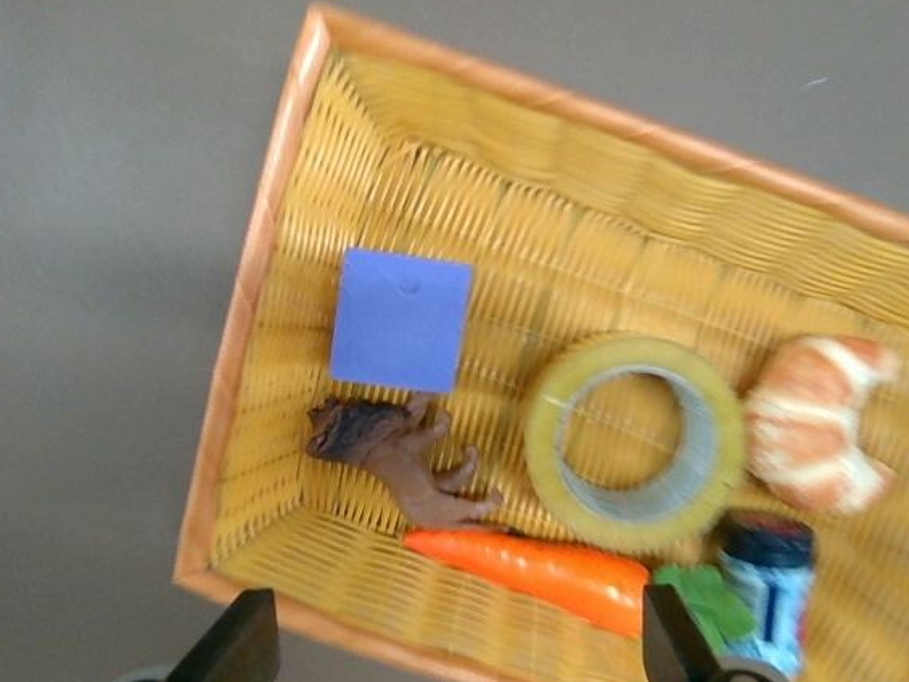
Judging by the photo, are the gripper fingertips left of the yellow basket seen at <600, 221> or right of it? left
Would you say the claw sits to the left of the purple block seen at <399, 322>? no
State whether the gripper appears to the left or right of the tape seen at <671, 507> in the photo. left
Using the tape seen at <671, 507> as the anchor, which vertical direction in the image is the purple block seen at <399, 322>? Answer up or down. up
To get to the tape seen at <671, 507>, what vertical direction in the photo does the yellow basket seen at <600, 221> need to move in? down
